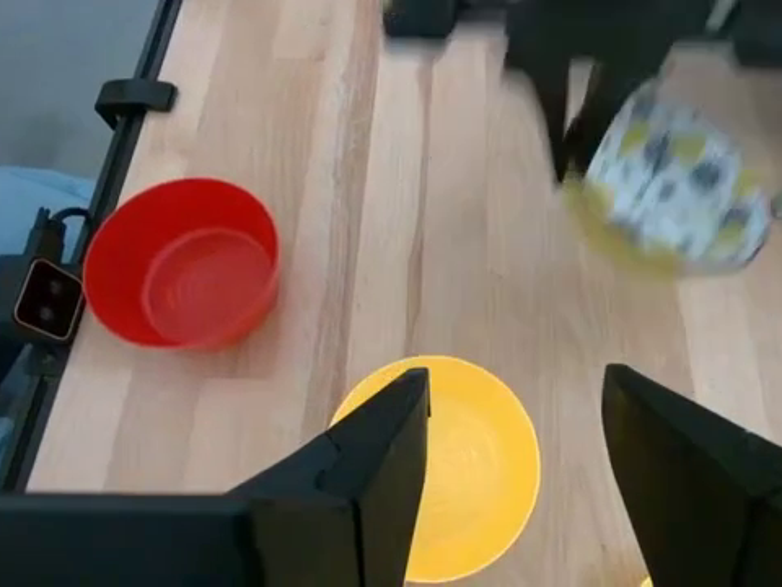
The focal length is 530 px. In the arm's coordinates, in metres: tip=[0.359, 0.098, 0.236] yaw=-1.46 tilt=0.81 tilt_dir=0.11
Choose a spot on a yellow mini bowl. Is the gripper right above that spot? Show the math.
Yellow mini bowl: at (484, 457)
Going straight down, the gripper lands at: (479, 491)
Offset right in the image ≈ 0.003 m
Offset up in the image ≈ 0.021 m
Image right, in the arm's axes = (cos(yaw), sin(yaw)) = (cos(-1.46), sin(-1.46)) = (0.111, -0.994)
Image up, in the arm's axes = (-sin(yaw), cos(yaw)) = (0.994, 0.111)
Move = offset right * image right + offset up * image up = 0.003 * (0.111, -0.994) + 0.021 * (0.994, 0.111) = (0.021, -0.001) m
Target = tip + move = (0.359, 0.098) + (0.021, -0.001) = (0.380, 0.097) m
Length of the move = sqrt(0.021^2 + (-0.001)^2) = 0.021 m
Lined up (within 0.02 m)? 0.021 >= 0.02, so no
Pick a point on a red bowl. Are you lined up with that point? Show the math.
Red bowl: at (181, 279)
Going straight down, the gripper lands at: (479, 491)
Offset right in the image ≈ -0.209 m
Offset up in the image ≈ 0.140 m
Image right, in the arm's axes = (cos(yaw), sin(yaw)) = (cos(-1.46), sin(-1.46)) = (0.111, -0.994)
Image up, in the arm's axes = (-sin(yaw), cos(yaw)) = (0.994, 0.111)
Move = offset right * image right + offset up * image up = -0.209 * (0.111, -0.994) + 0.140 * (0.994, 0.111) = (0.116, 0.223) m
Target = tip + move = (0.359, 0.098) + (0.116, 0.223) = (0.475, 0.321) m
Length of the move = sqrt(0.116^2 + 0.223^2) = 0.251 m
Lined up (within 0.02 m)? 0.251 >= 0.02, so no
